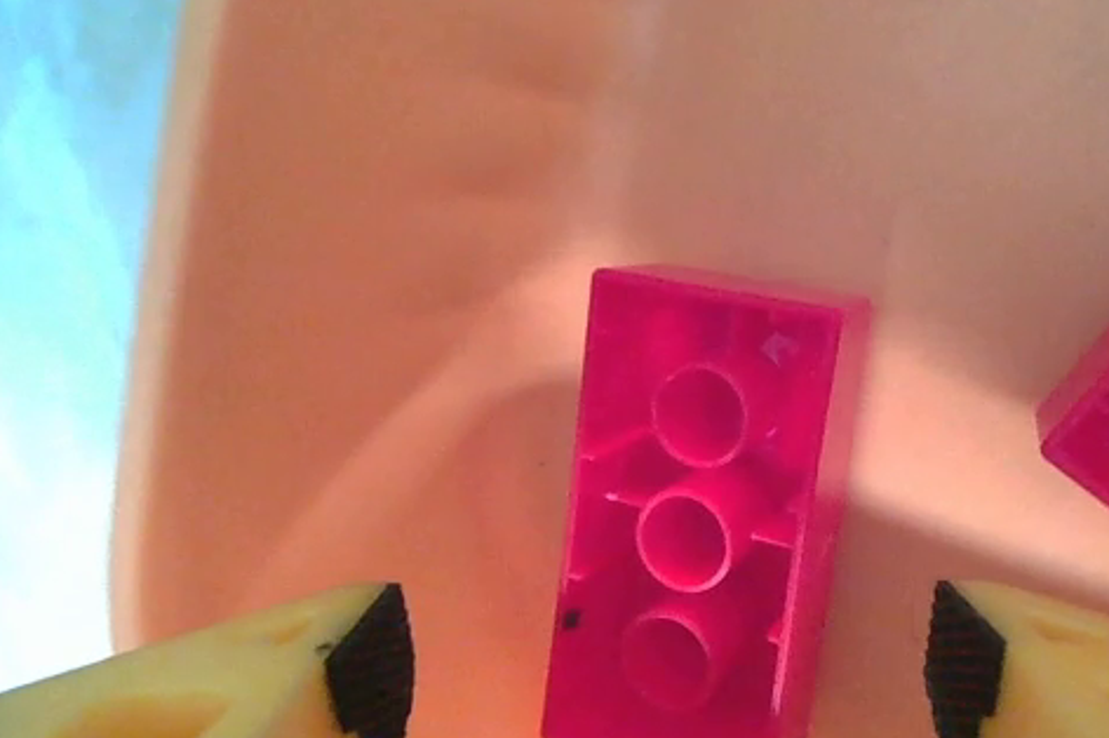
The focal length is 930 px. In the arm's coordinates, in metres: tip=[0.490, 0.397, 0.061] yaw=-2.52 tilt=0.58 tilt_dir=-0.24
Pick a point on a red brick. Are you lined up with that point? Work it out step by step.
Red brick: at (701, 529)
Spot straight below the gripper: (735, 568)
Offset right in the image ≈ -0.005 m
Offset up in the image ≈ 0.003 m
Image right, in the arm's axes = (cos(yaw), sin(yaw)) = (cos(-2.52), sin(-2.52)) = (-0.813, -0.582)
Image up, in the arm's axes = (-sin(yaw), cos(yaw)) = (0.582, -0.813)
Move = offset right × image right + offset up × image up = -0.005 × (-0.813, -0.582) + 0.003 × (0.582, -0.813) = (0.006, 0.000) m
New position = tip + move = (0.490, 0.397) + (0.006, 0.000) = (0.496, 0.397) m
Distance to move = √(0.006² + 0.000²) = 0.006 m
Lined up (within 0.02 m)? 0.006 < 0.02, so yes
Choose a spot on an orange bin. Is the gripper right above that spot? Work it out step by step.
Orange bin: at (384, 59)
Spot straight below the gripper: (735, 568)
Offset right in the image ≈ -0.034 m
Offset up in the image ≈ 0.060 m
Image right, in the arm's axes = (cos(yaw), sin(yaw)) = (cos(-2.52), sin(-2.52)) = (-0.813, -0.582)
Image up, in the arm's axes = (-sin(yaw), cos(yaw)) = (0.582, -0.813)
Move = offset right × image right + offset up × image up = -0.034 × (-0.813, -0.582) + 0.060 × (0.582, -0.813) = (0.063, -0.029) m
New position = tip + move = (0.490, 0.397) + (0.063, -0.029) = (0.553, 0.368) m
Distance to move = √(0.063² + (-0.029)²) = 0.069 m
Lined up (within 0.02 m)? 0.069 ≥ 0.02, so no
